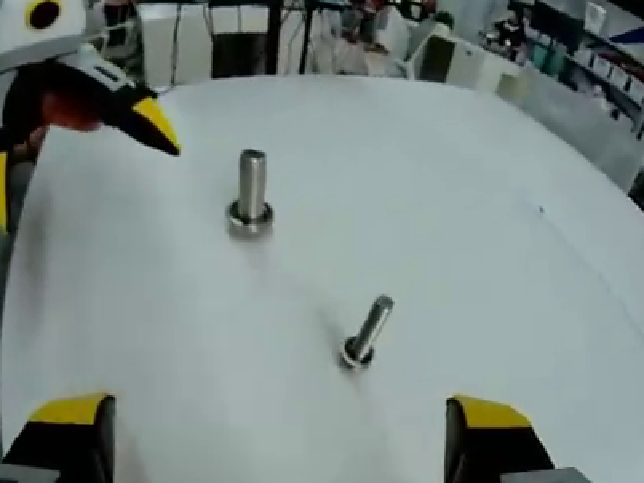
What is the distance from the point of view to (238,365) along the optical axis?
18.2cm

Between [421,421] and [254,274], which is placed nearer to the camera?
[421,421]

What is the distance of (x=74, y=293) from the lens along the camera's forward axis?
18.8 centimetres

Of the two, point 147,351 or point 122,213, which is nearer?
point 147,351

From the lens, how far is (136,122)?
18.8 centimetres

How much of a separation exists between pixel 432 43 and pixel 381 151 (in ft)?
11.03

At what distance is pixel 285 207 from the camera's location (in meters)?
0.29

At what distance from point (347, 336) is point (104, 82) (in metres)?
0.23

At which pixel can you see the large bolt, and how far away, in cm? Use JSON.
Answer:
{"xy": [251, 195], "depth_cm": 23.9}

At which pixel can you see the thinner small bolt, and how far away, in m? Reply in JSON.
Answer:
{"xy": [365, 330], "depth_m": 0.172}

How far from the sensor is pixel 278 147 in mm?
374

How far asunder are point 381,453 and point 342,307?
0.10 meters

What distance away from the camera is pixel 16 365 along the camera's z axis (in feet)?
0.45

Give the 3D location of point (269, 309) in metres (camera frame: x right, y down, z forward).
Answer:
(-0.034, 0.044, 0.215)

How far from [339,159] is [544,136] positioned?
70.1cm

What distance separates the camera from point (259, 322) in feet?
0.68

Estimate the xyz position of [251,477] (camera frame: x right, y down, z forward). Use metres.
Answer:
(-0.030, 0.117, 0.136)

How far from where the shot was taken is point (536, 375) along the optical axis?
0.691ft

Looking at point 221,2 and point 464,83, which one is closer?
point 221,2
